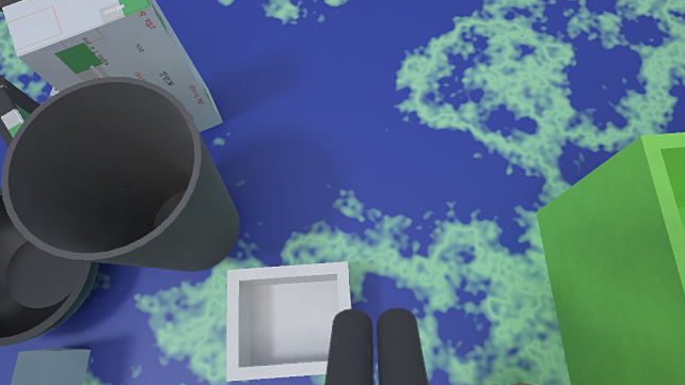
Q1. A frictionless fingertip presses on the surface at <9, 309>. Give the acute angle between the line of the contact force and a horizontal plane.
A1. 51°

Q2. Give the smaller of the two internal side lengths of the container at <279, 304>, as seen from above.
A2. 51 millimeters

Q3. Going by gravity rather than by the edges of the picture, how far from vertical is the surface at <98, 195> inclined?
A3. 7°

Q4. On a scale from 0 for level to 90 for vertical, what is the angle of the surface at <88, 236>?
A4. 83°

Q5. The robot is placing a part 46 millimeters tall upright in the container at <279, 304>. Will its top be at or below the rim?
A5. nope

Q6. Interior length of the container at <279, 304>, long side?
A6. 61 millimeters

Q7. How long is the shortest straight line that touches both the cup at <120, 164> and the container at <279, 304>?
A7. 15 millimeters

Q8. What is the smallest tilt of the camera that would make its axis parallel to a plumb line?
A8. 20°

